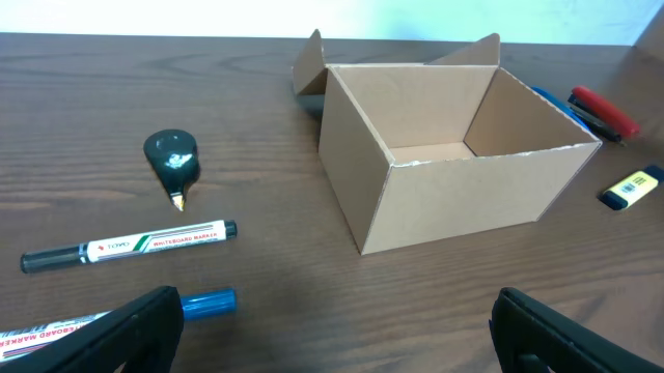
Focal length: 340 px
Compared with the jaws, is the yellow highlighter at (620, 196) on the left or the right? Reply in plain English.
The yellow highlighter at (620, 196) is positioned to the gripper's right.

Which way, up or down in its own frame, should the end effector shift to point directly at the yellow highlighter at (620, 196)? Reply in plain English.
To aim directly at the yellow highlighter at (620, 196), the end effector must shift, in its own frame, down.

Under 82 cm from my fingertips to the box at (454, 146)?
Yes.

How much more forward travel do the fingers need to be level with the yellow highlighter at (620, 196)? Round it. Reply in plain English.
Moving straight along its axis, the tool tip reaches the level of the yellow highlighter at (620, 196) after 10 in.

